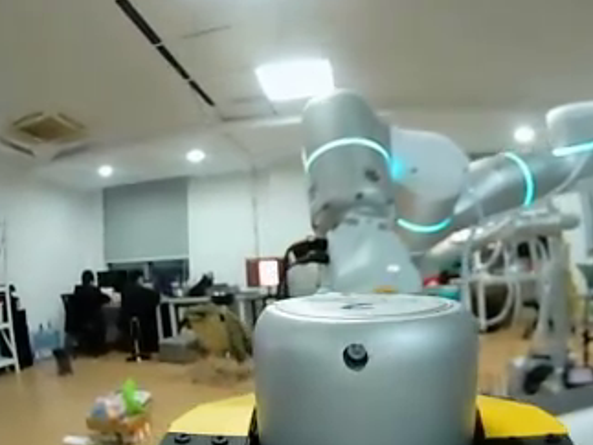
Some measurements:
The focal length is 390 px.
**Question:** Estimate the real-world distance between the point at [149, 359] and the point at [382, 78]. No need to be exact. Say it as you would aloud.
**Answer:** four hundred seventeen centimetres

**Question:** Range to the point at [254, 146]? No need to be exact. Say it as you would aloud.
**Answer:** four hundred sixty-two centimetres

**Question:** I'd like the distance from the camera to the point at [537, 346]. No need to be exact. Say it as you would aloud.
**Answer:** one hundred ninety-two centimetres

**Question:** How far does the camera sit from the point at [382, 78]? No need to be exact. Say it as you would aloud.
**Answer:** three hundred nineteen centimetres

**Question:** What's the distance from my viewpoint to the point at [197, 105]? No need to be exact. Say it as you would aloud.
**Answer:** three hundred fifty-five centimetres

